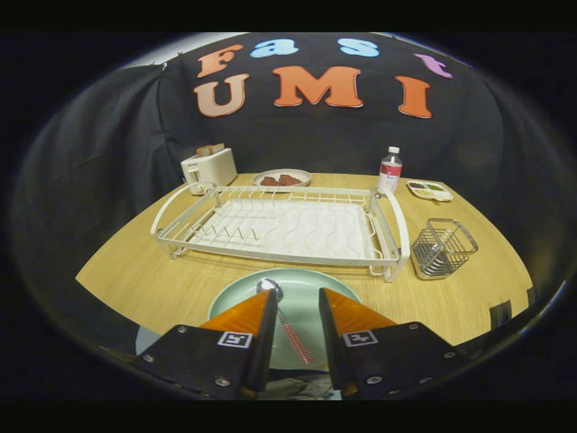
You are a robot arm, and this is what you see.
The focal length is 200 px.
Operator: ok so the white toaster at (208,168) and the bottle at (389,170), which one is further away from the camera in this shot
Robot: the white toaster
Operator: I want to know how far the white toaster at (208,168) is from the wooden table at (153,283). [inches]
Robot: 16.6 inches
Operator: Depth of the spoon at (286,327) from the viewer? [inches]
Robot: 8.4 inches
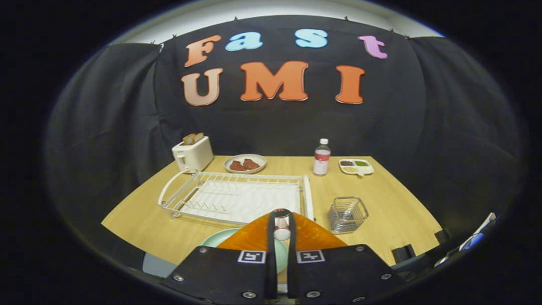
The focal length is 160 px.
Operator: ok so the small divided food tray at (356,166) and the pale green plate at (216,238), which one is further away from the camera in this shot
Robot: the small divided food tray
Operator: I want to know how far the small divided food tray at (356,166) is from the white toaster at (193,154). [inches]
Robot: 29.4 inches
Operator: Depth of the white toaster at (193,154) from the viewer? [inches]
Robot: 25.7 inches
